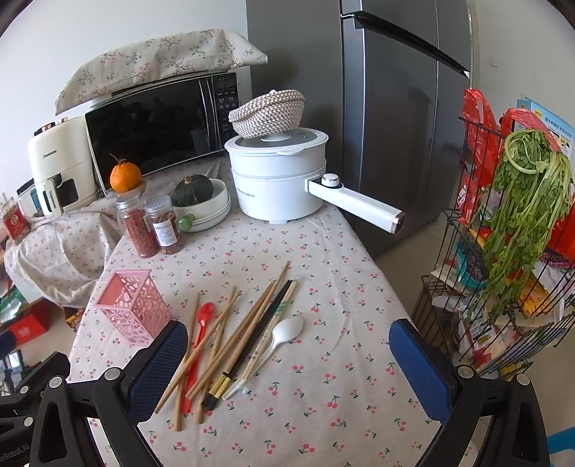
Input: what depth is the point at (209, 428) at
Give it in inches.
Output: It's about 8.0 inches away.
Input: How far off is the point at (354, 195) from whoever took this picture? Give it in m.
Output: The camera is 0.428 meters from the point at (354, 195).
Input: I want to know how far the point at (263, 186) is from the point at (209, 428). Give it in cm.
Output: My estimate is 43.3 centimeters.
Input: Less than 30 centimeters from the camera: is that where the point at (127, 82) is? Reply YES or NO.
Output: NO
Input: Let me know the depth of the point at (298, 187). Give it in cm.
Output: It's roughly 49.4 centimeters from the lens.
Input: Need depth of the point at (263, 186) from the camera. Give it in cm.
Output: Around 48.9 centimeters.
